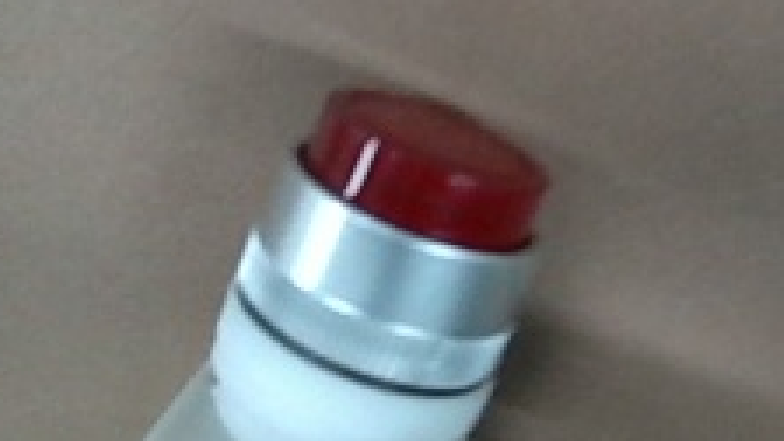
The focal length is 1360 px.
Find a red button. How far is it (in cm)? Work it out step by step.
Pixel: (407, 162)
Edge pixels: (321, 116), (534, 222)
Size in pixels = sqrt((534 - 321)**2 + (222 - 116)**2) = 238 px
Real size ~ 2.3 cm
Distance = focal length * real size / size in pixels = 1360 * 2.3 / 238 = 13.1 cm
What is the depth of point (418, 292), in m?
0.124
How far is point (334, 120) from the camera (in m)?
0.132
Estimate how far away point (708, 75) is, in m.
0.146
